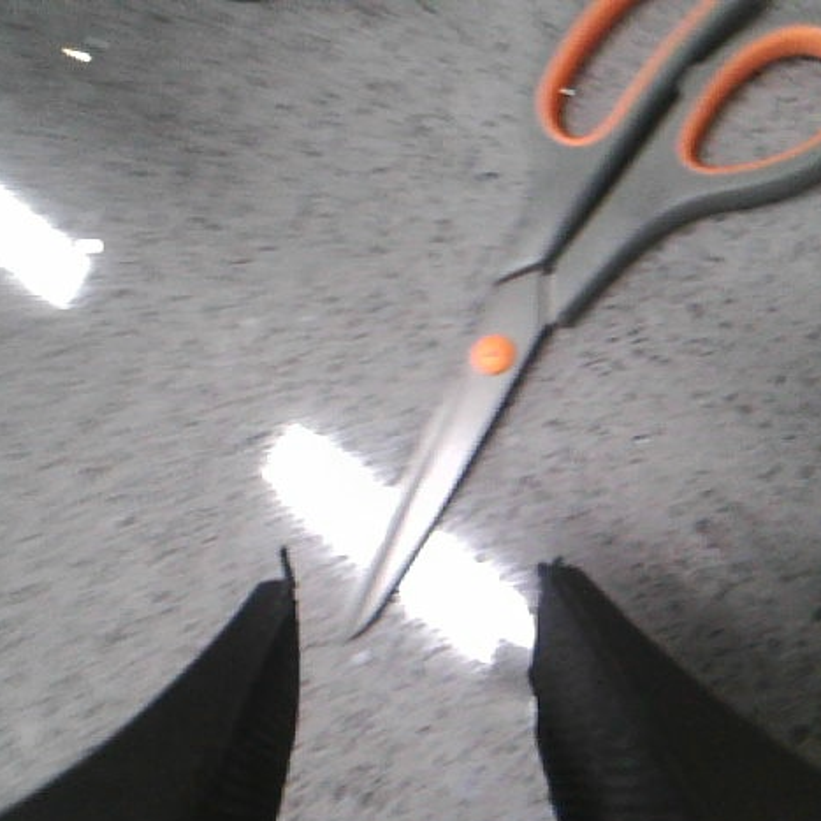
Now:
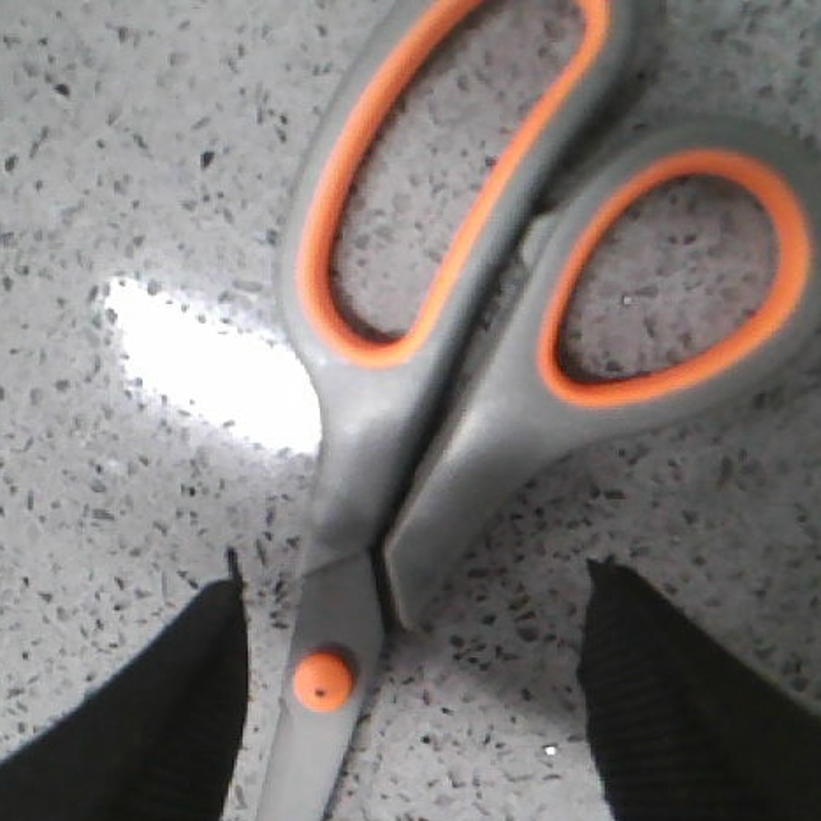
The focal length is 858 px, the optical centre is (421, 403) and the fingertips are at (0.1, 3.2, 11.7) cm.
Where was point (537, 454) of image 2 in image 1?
[667, 205]
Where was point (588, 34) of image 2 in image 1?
out of view
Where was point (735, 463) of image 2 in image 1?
[807, 244]
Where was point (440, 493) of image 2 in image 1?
[597, 228]
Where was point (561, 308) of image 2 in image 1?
[700, 121]
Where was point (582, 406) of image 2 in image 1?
[702, 175]
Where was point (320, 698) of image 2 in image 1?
[487, 369]
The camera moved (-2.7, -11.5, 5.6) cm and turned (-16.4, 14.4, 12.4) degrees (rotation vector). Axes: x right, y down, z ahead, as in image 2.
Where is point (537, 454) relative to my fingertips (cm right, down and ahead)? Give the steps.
Match in image 1: (667, 205)
Lens distortion: small
Without the rotation = (667, 205) rotated by (16.4, -14.4, -12.4) degrees = (381, -98)
Shift in y = -98 − 454 = -552 px
Pixels from centre = -98 − 403 = -501 px
Depth = (focal length × move down − pixels from centre × move ahead) ÷ shift = (858 × (-11.5) − (-501) × 5.6) ÷ (-552) = (-9867 − (-2805.6)) ÷ (-552) = -7061.4 ÷ (-552) = 12.8 cm
Right of the camera = (x − centre x) × depth ÷ focal length = (537 − 421) × 12.8 ÷ 858 = 1.7 cm
Down from the camera = (y − centre y) × depth ÷ focal length = (454 − 403) × 12.8 ÷ 858 = 0.8 cm
Offset = (right, down, depth) − fingertips = (1.7, 0.8, 12.8) − (0.1, 3.2, 11.7) = (1.6, -2.4, 1.1) cm
If I closed now, would that point be between the fingertips? no
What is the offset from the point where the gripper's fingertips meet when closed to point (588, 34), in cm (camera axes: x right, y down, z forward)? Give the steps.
Match in image 1: out of view, so can't triangulate
Depth by eye ≈ 11.7 cm
Right of the camera = (x − centre x) × depth ÷ focal length = (588 − 421) × 11.7 ÷ 858 = 2.3 cm
Down from the camera = (y − centre y) × depth ÷ focal length = (34 − 403) × 11.7 ÷ 858 = -5.0 cm
Offset = (right, down, depth) − fingertips = (2.3, -5.0, 11.7) − (0.1, 3.2, 11.7) = (2.2, -8.2, 0.0) cm
If I closed now, would that point be between the fingertips? no
